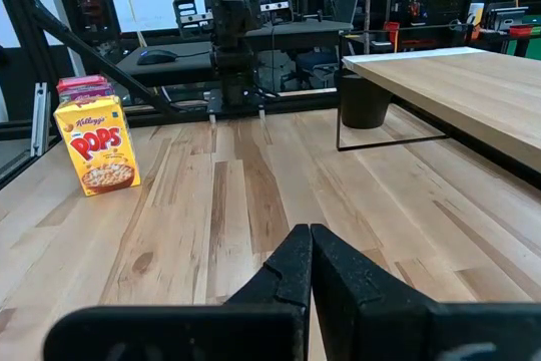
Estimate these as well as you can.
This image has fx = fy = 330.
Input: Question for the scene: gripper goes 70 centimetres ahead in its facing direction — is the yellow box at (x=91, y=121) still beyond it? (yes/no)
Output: No.
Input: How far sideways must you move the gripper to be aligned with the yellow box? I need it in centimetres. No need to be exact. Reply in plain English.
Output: Looks like 25 centimetres left.
